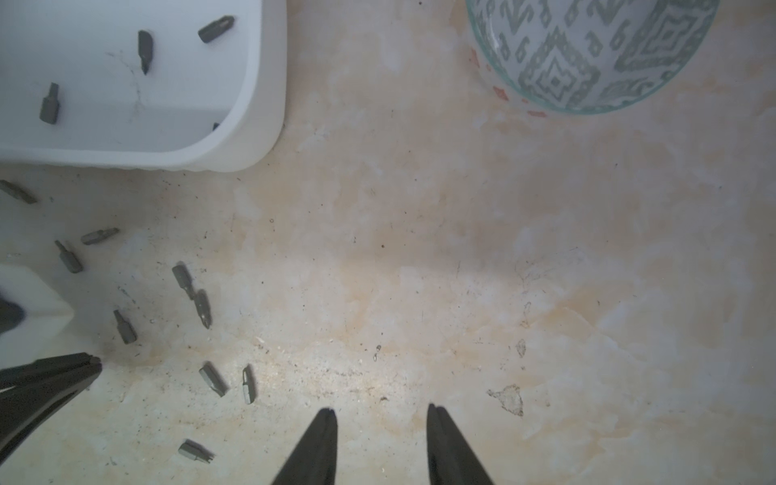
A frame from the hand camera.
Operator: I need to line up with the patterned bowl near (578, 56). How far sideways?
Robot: Right: 11.8 centimetres
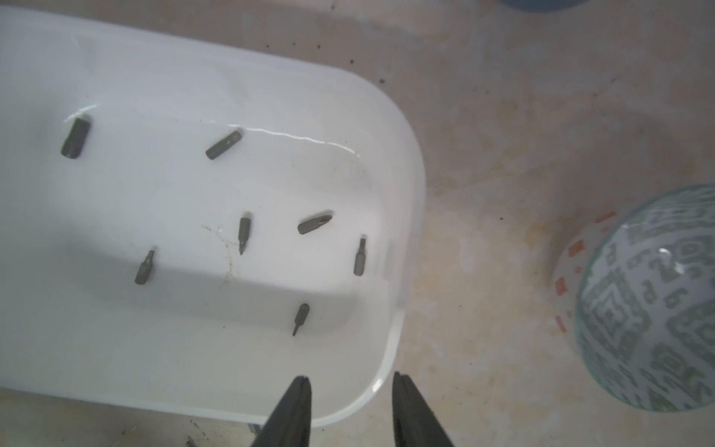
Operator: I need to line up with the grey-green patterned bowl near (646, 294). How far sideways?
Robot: Right: 20.5 centimetres
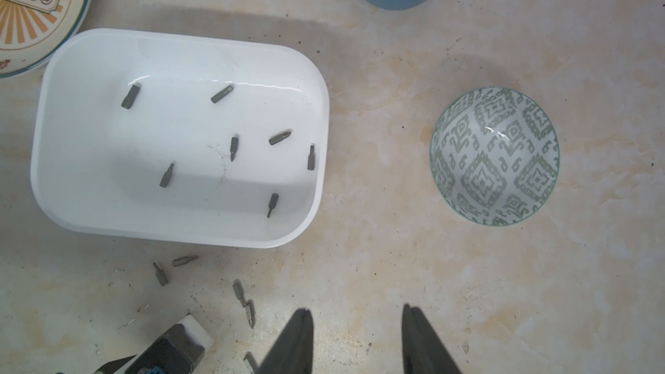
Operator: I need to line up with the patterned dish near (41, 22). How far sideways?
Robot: Left: 34.8 centimetres
